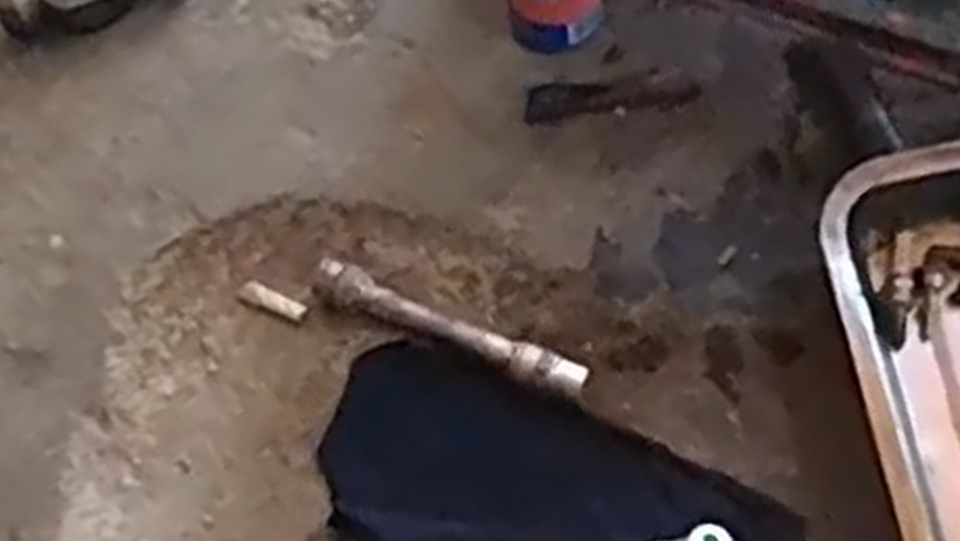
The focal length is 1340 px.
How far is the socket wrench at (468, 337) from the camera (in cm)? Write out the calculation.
Edge pixels: (313, 274), (587, 383)
Physical size across the view ≈ 15.0 cm
Apparent size = √((587 − 313)² + (383 − 274)²) = 295 px
Depth = focal length × physical size ÷ apparent size = 1340 × 15.0 ÷ 295 = 68.1 cm
